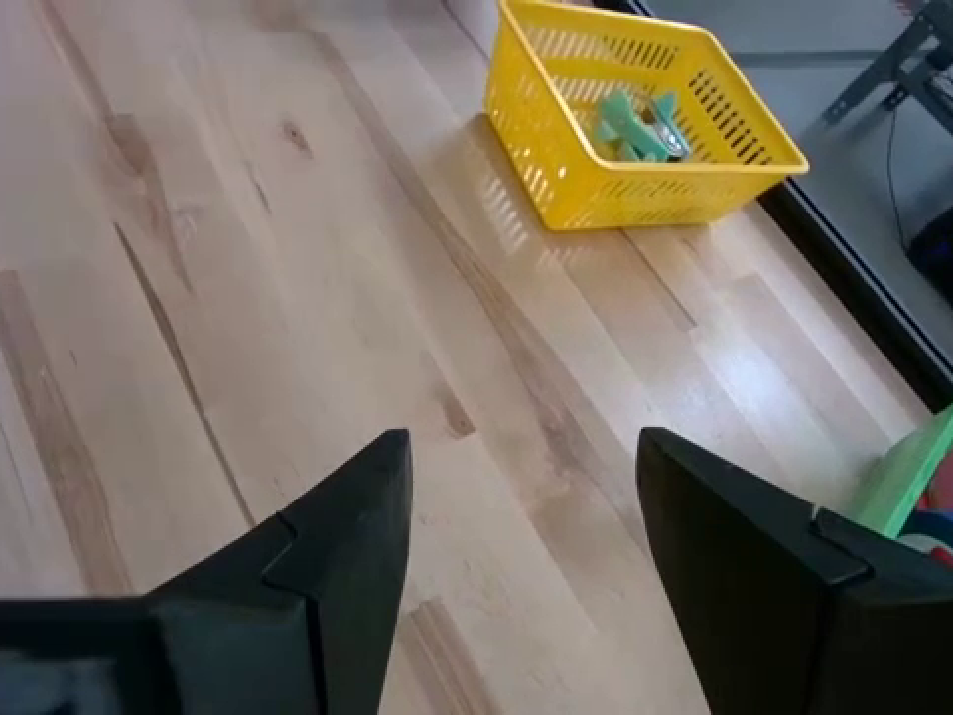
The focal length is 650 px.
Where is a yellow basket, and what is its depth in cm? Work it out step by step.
Pixel: (576, 52)
Opposite edges: (489, 115), (771, 115)
Size in the image = 771 - 489 = 282 px
Physical size ≈ 15.6 cm
Distance from the camera = focal length * physical size / size in the image = 650 * 15.6 / 282 = 36.0 cm
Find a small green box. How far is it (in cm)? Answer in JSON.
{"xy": [926, 449], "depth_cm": 26.6}
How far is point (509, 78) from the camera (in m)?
0.31
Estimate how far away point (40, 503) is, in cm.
17.6
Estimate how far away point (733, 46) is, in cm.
272.7
